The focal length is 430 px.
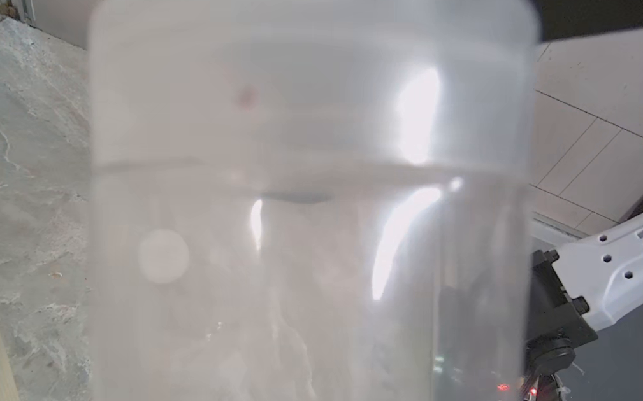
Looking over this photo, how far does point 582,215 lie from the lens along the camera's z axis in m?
0.718

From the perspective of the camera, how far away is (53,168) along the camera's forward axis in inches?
18.48

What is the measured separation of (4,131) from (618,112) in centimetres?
77.7

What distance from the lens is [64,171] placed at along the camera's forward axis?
0.471 m

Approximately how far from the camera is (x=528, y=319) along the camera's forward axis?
0.384 m

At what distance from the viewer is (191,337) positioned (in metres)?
0.072

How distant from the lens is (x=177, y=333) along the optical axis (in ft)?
0.239

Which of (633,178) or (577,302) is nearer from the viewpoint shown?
(577,302)

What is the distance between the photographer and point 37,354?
338 mm

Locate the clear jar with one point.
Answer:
(309,236)

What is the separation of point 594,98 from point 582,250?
1.057 ft

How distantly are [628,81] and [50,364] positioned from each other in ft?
2.370

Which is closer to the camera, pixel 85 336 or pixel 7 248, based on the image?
pixel 85 336

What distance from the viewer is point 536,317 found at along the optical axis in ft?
1.231

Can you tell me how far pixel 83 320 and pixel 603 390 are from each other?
0.585 metres

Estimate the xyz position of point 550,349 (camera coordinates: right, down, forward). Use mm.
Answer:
(198, 123, 378)

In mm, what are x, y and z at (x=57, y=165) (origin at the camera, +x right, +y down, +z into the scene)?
(-302, -36, 473)

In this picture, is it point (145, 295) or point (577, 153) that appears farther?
point (577, 153)
